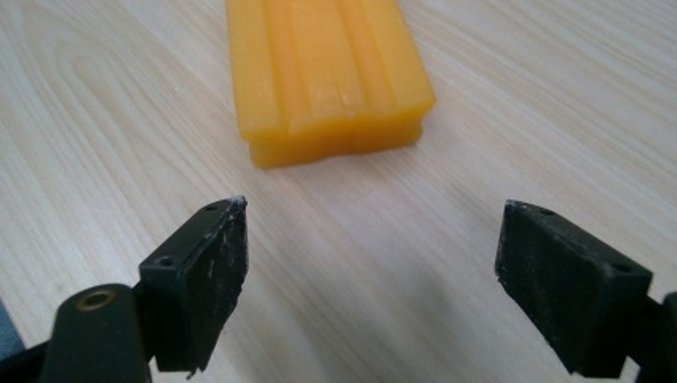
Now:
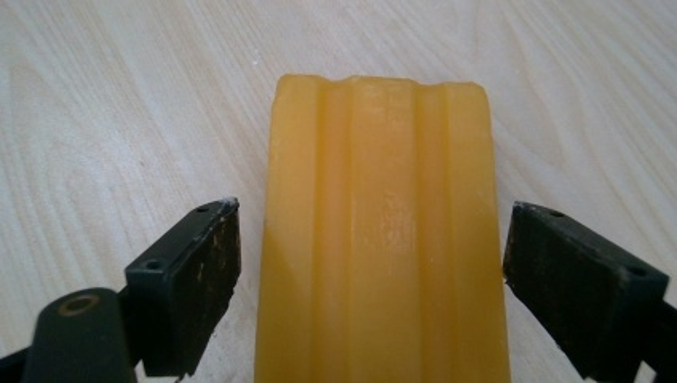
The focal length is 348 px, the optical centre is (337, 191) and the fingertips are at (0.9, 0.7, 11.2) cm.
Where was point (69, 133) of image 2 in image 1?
[71, 36]
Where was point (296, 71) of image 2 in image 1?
out of view
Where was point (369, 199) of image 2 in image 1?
out of view
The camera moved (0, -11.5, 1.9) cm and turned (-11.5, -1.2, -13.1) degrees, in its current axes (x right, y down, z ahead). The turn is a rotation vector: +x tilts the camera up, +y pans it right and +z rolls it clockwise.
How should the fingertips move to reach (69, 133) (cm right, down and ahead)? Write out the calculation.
Same point in image 1: (71, 36)
Lens distortion: small
Without the rotation = (71, 36) rotated by (11.5, 1.2, 13.1) degrees = (102, -120)
Disparity in y = -120 - 133 = -253 px
Pixels from centre = -120 - 191 = -311 px
Depth = (focal length · move down - pixels from centre · move ahead) / disparity = (348 · (-11.5) - (-311) · 1.9) / (-253) = (-4002 - (-590.9)) / (-253) = -3411.1 / (-253) = 13.5 cm
Right of the camera = (x - centre x) · depth / focal length = (69 - 337) · 13.5 / 348 = -10.4 cm
Down from the camera = (y - centre y) · depth / focal length = (133 - 191) · 13.5 / 348 = -2.2 cm
From the fingertips = (right, down, depth) - fingertips = (-10.4, -2.2, 13.5) - (0.9, 0.7, 11.2) = (-11.3, -2.9, 2.3) cm
If I closed now, would that point be between the fingertips? no
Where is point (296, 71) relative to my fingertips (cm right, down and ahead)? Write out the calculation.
Same point in image 1: out of view, so can't triangulate
Depth by eye ≈ 14.5 cm
Right of the camera = (x - centre x) · depth / focal length = (296 - 337) · 14.5 / 348 = -1.7 cm
Down from the camera = (y - centre y) · depth / focal length = (71 - 191) · 14.5 / 348 = -5.0 cm
From the fingertips = (right, down, depth) - fingertips = (-1.7, -5.0, 14.5) - (0.9, 0.7, 11.2) = (-2.6, -5.7, 3.3) cm
If I closed now, would that point be between the fingertips? no
